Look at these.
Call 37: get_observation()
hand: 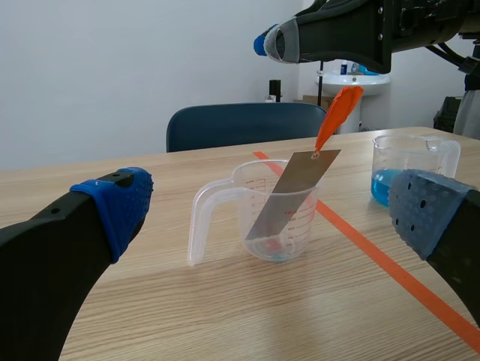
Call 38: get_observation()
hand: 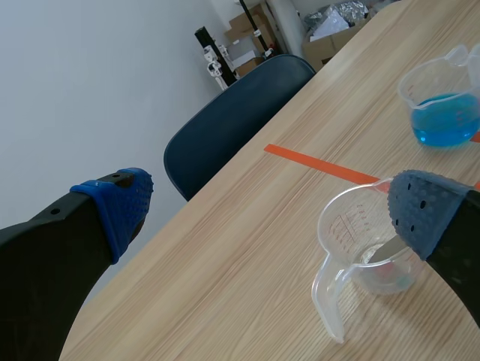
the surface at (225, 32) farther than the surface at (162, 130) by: 1009 mm
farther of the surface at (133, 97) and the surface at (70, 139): the surface at (133, 97)
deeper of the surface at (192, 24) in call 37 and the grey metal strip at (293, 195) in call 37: the surface at (192, 24) in call 37
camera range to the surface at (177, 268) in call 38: 497 mm
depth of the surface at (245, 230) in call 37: 299 mm
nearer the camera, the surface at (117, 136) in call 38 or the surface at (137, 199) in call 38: the surface at (137, 199) in call 38
